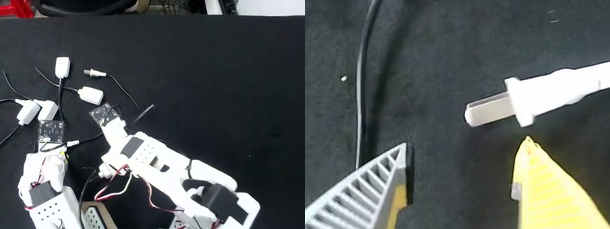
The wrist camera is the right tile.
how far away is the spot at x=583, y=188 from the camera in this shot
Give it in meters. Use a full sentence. The camera sees the spot at x=583, y=188 at a depth of 0.135 meters.
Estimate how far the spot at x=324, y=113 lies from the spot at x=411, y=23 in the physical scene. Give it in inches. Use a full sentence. From the spot at x=411, y=23 to the spot at x=324, y=113 it is 2.1 inches.
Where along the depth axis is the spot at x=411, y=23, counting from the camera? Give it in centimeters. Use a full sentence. In camera coordinates, the spot at x=411, y=23 has a depth of 15.6 centimeters.
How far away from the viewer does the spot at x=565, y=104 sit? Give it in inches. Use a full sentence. The estimated depth of the spot at x=565, y=104 from the camera is 5.0 inches.
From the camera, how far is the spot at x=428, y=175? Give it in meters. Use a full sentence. The estimated depth of the spot at x=428, y=175 from the camera is 0.149 meters.
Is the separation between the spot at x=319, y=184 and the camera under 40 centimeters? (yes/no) Yes
